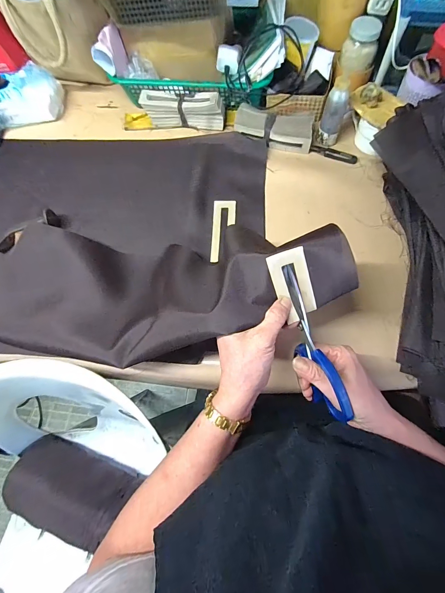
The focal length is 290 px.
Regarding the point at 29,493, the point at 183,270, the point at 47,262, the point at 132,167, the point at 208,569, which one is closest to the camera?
the point at 208,569

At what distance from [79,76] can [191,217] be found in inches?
19.54

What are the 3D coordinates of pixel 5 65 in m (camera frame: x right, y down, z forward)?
(-0.510, -0.552, 0.688)

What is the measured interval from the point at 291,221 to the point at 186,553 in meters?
0.47

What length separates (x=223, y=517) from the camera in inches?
10.19

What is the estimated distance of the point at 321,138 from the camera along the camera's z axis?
1.879 feet

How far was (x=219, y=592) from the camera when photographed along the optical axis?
207 mm

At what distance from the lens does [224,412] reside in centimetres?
29.9

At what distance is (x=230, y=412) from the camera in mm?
297

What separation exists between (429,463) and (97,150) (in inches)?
30.46

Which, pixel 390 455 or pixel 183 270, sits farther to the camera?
pixel 183 270

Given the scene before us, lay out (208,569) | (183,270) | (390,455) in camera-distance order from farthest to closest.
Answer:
(183,270) → (390,455) → (208,569)

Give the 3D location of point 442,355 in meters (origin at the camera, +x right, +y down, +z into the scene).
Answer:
(0.294, 0.076, 0.365)

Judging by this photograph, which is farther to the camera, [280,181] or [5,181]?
[5,181]

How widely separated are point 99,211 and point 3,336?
264 mm

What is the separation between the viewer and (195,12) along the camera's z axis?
19.90 inches

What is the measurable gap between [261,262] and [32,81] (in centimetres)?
71.0

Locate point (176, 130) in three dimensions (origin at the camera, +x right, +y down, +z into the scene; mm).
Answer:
(-98, -374, 626)

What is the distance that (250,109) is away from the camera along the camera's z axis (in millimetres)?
570

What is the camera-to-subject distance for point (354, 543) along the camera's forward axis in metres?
0.21

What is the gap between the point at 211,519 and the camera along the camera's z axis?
262 mm

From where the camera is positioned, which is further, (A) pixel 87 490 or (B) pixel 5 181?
(A) pixel 87 490

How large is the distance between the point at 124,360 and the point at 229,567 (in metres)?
0.25
